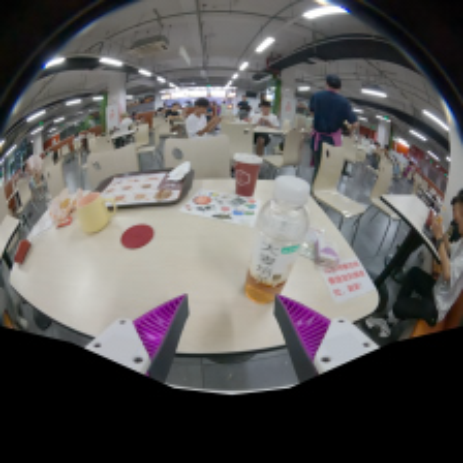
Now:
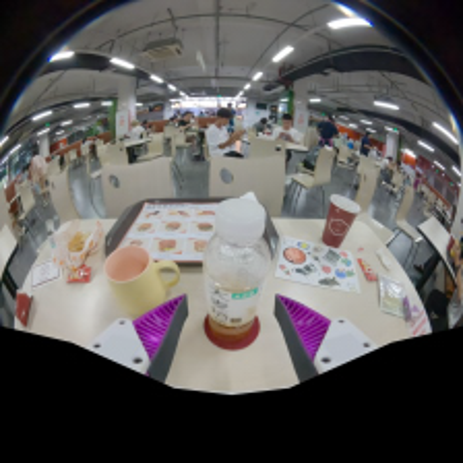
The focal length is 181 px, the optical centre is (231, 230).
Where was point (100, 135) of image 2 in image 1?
[91, 129]
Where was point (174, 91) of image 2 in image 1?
[164, 83]
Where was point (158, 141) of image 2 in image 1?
[143, 131]
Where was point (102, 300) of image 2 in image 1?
[74, 231]
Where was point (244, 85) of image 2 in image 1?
[233, 75]
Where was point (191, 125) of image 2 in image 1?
[179, 114]
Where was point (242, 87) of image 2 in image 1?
[231, 77]
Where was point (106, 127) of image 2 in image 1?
[97, 120]
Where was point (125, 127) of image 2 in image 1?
[115, 119]
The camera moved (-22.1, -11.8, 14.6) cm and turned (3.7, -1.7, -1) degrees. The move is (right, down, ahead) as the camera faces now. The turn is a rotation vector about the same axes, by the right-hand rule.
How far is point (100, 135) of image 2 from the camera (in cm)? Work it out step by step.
Same point in image 1: (91, 129)
Lens distortion: too large to triangulate
Depth ≈ 486.4 cm
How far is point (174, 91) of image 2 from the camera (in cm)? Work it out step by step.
Same point in image 1: (164, 83)
Lens distortion: too large to triangulate
Depth ≈ 549.5 cm
